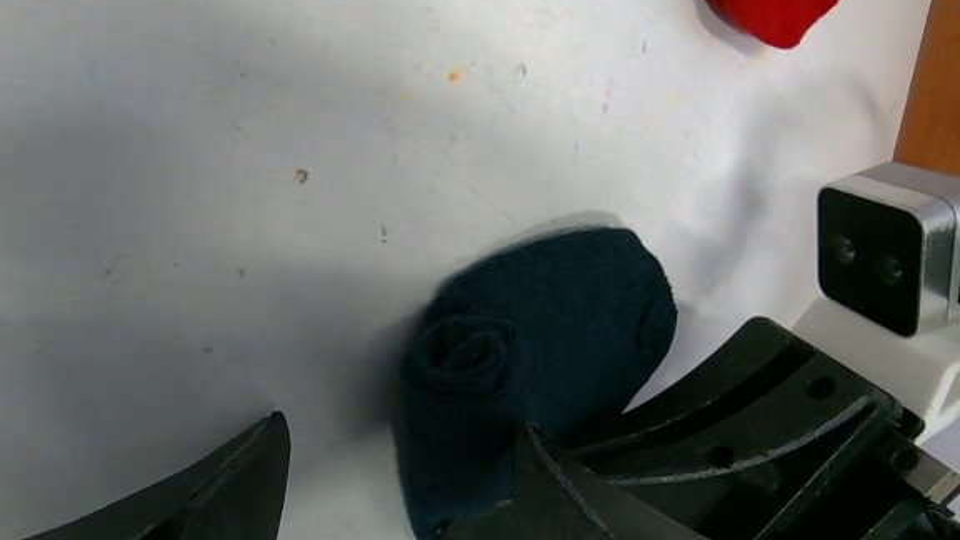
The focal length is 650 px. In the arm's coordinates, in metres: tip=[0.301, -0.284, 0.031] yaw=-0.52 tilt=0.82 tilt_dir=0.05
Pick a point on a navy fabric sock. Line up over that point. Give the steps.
Navy fabric sock: at (547, 335)
Spot straight below the gripper: (345, 399)
Offset right in the picture ≈ 0.061 m
Offset up in the picture ≈ 0.004 m
Picture right, in the arm's axes = (cos(yaw), sin(yaw)) = (cos(-0.52), sin(-0.52)) = (0.868, -0.497)
Picture up, in the arm's axes = (-sin(yaw), cos(yaw)) = (0.497, 0.868)
Move = offset right * picture right + offset up * picture up = 0.061 * (0.868, -0.497) + 0.004 * (0.497, 0.868) = (0.055, -0.027) m
New position = tip + move = (0.301, -0.284) + (0.055, -0.027) = (0.356, -0.311) m
Length of the move = sqrt(0.055^2 + (-0.027)^2) = 0.061 m
Lined up before the move (within 0.02 m)? 0.061 >= 0.02, so no
